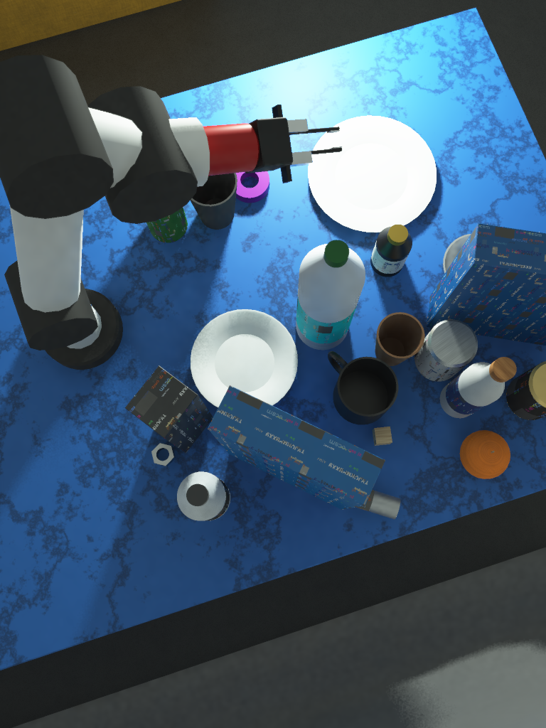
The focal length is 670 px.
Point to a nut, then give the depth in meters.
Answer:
(157, 451), 1.051 meters

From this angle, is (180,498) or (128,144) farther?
(180,498)

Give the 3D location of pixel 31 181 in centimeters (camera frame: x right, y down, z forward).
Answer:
(-21.4, -16.1, 59.1)

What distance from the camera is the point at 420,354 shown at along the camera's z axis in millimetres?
1044

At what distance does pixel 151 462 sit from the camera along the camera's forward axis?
1063 mm

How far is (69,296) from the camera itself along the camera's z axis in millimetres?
879

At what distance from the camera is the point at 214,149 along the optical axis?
0.753 metres

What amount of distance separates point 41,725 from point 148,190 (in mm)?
1425

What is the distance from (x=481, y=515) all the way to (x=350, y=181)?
1047mm

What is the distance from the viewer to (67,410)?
1.084 metres

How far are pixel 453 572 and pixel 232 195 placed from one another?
3.966 ft

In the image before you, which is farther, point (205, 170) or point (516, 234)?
point (516, 234)

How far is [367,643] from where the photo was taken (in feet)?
4.344

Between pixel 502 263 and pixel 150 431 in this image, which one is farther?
pixel 150 431

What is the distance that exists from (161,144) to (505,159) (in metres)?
0.719

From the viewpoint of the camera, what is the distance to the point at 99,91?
6.890 ft

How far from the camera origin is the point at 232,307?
1.120 metres

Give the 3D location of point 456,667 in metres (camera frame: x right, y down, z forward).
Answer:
(0.269, 0.447, 0.982)

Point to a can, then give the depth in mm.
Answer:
(446, 350), 984 mm
